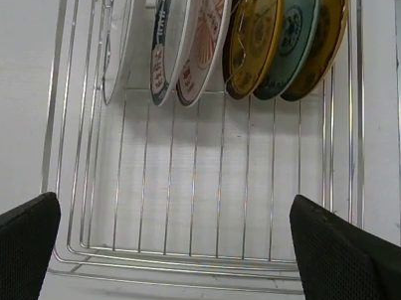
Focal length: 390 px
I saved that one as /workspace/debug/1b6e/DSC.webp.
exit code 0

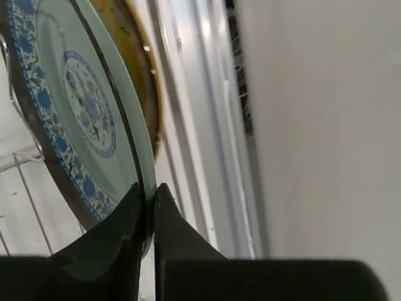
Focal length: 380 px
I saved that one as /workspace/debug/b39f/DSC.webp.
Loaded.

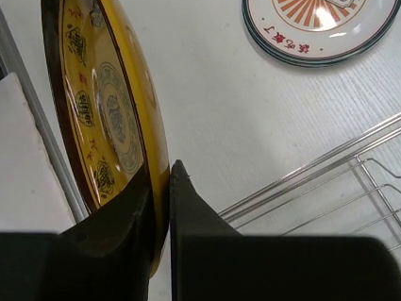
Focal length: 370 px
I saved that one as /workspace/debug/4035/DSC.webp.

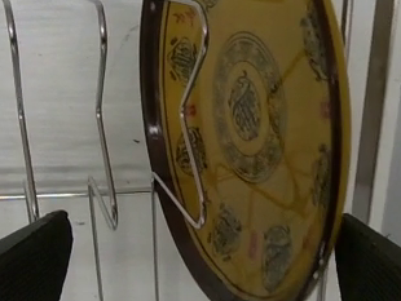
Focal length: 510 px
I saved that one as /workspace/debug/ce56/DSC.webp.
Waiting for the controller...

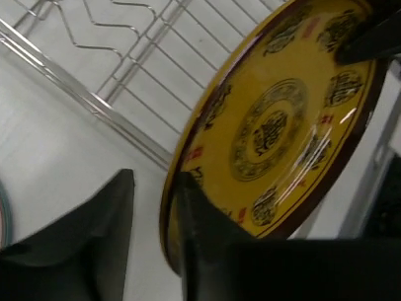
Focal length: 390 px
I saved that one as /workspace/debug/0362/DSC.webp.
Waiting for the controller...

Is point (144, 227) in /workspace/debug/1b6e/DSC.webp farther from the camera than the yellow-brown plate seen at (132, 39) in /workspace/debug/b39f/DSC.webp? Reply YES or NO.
YES.
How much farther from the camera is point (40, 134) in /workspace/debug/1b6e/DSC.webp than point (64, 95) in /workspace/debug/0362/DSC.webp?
0.119 m.
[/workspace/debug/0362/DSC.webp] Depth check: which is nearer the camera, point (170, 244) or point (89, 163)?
Point (170, 244).
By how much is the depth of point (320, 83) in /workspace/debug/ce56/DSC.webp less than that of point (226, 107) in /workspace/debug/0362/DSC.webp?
0.032 m.
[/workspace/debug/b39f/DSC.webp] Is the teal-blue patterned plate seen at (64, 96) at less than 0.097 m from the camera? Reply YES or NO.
NO.
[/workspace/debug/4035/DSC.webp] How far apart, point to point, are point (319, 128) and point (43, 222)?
Around 0.407 m.
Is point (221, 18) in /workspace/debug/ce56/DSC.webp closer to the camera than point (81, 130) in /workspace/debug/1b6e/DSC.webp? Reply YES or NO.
YES.
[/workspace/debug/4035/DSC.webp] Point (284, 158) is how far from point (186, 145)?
Around 0.127 m.
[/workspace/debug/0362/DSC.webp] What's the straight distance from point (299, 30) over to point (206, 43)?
Around 0.321 m.
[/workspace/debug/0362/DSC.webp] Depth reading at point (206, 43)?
Around 0.468 m.
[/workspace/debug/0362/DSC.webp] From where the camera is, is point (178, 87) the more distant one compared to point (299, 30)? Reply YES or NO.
YES.
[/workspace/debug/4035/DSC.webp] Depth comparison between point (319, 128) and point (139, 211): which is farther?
Point (319, 128).
